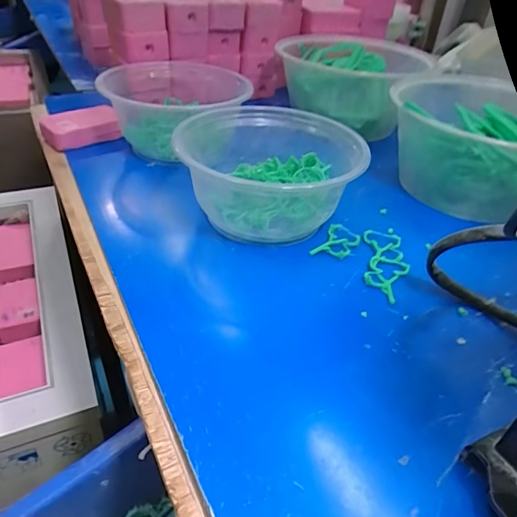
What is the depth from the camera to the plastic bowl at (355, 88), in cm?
49.5
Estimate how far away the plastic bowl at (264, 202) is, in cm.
33.0
